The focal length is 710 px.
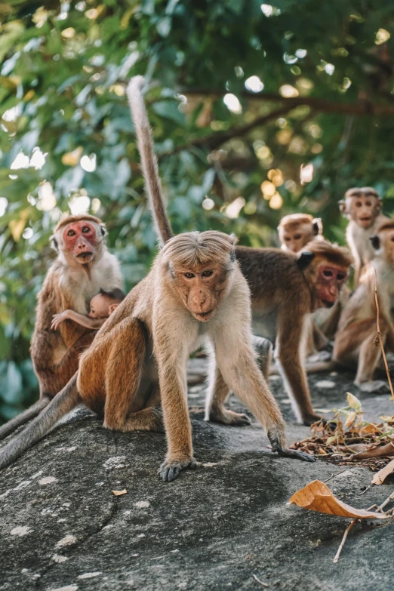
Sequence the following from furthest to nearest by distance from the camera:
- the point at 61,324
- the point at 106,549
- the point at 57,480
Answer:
the point at 61,324 → the point at 57,480 → the point at 106,549

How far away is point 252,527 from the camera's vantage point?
3127 millimetres

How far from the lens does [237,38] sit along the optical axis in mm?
6691

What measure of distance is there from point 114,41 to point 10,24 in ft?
3.37

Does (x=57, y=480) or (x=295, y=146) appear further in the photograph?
(x=295, y=146)

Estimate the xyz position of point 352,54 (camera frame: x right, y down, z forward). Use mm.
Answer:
(1806, -2789, 8172)

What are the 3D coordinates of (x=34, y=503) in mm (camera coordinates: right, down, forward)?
(-830, 1064, 3602)

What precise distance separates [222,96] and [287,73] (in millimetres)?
1007

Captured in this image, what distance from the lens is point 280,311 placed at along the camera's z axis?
5961 mm

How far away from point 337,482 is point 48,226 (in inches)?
176

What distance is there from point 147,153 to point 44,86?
2.34m

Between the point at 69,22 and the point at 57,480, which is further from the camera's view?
the point at 69,22

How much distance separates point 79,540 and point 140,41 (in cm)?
509

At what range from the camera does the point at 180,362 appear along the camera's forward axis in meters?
4.07

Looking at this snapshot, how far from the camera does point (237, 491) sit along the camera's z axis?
11.6 feet

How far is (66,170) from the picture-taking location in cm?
688

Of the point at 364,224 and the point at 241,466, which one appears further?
the point at 364,224

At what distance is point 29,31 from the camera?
607 cm

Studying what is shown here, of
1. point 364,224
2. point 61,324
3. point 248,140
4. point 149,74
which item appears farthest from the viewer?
point 248,140

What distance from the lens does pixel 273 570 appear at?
2662mm

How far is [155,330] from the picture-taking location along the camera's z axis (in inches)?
160

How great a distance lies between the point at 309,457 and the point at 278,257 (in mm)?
2450

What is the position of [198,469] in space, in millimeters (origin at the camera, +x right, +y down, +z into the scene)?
(6, 953, 3857)
